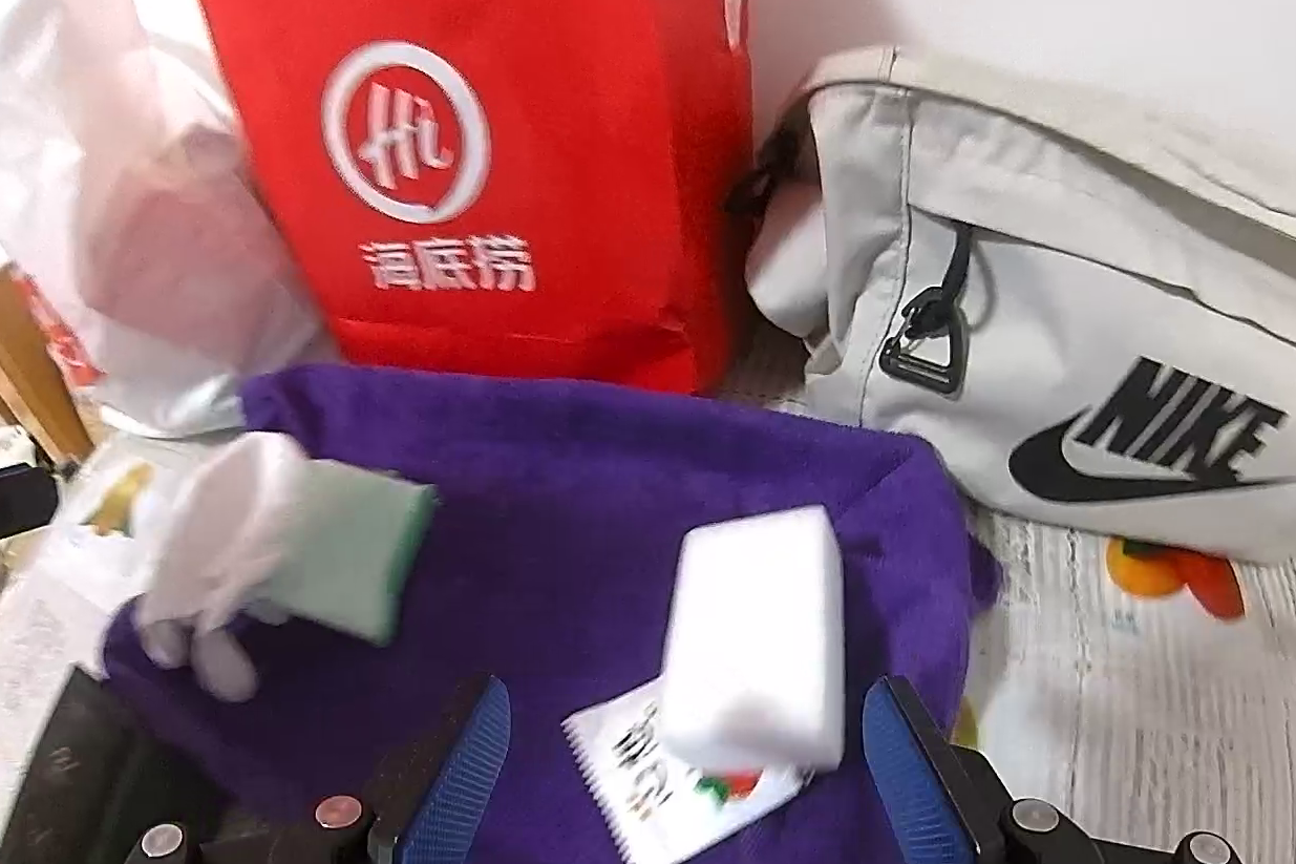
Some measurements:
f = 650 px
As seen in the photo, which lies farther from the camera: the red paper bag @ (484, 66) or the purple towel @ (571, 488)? purple towel
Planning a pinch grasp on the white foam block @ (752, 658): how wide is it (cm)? 5.4
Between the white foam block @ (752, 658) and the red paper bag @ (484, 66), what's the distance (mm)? 221
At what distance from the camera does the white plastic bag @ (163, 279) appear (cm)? 24.9
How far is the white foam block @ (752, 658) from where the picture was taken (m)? 0.180
